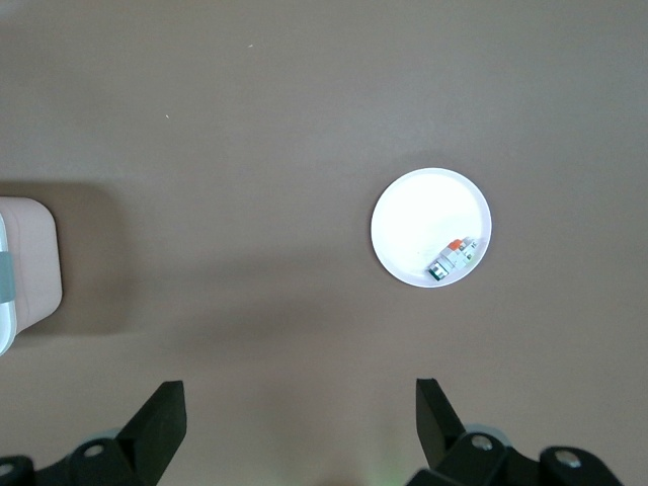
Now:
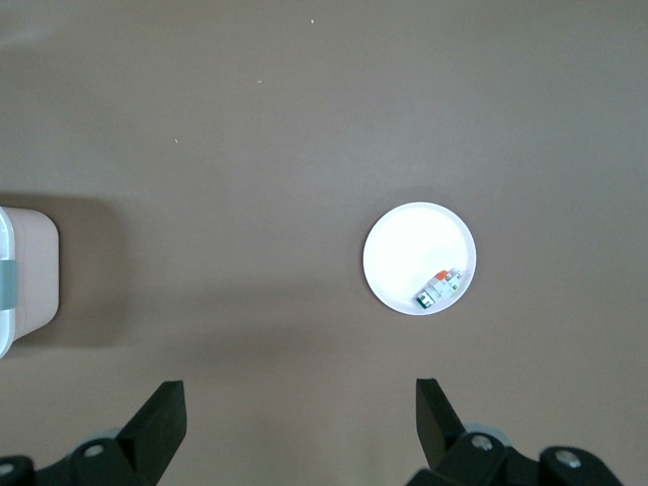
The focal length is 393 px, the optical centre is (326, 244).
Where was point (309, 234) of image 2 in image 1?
[313, 208]
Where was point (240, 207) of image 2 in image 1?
[239, 183]
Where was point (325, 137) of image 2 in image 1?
[325, 102]
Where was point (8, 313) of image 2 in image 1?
[8, 306]
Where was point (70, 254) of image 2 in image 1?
[69, 241]
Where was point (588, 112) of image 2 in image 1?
[614, 58]
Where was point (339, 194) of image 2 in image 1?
[343, 164]
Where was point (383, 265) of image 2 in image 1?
[392, 237]
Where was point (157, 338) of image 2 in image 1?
[164, 322]
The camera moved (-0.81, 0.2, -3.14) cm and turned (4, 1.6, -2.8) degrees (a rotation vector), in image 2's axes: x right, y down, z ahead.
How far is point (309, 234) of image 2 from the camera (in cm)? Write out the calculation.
Same point in image 1: (313, 208)
Lens distortion: small
Corrected for the turn = (313, 208) rotated by (-4, -1.6, 2.8) degrees = (303, 235)
Disparity in x = 303 − 309 = -6 px, too small to triangulate
Depth ≈ 65.2 cm
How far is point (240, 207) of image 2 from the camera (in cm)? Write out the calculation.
Same point in image 1: (239, 183)
Lens distortion: small
Corrected for the turn = (239, 183) rotated by (-4, -1.6, 2.8) degrees = (231, 206)
Disparity in x = 231 − 240 = -9 px, too small to triangulate
Depth ≈ 65.0 cm
